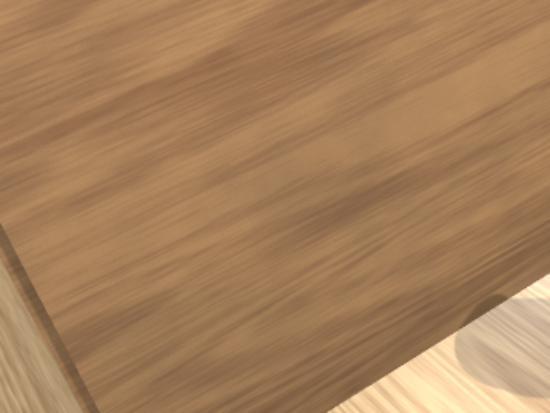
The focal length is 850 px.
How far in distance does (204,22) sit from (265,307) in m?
0.146

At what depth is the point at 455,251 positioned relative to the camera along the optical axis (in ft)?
1.512

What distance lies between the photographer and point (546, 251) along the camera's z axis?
1.633 feet

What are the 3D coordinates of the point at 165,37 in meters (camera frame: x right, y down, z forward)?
(-0.042, -0.066, 0.334)

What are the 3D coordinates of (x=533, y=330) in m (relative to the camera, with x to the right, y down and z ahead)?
(0.145, 0.070, 0.475)

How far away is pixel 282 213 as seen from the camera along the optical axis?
1.299ft

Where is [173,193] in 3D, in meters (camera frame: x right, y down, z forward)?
(-0.043, -0.006, 0.365)

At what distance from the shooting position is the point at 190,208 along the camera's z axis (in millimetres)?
372

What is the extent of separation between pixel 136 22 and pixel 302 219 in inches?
4.97

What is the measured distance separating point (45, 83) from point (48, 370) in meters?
0.281

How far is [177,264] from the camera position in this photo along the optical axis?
381 mm

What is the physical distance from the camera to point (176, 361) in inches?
15.91

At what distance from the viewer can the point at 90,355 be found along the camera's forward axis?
38.1cm

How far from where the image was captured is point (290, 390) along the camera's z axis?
0.447 m

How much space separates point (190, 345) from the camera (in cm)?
40.4
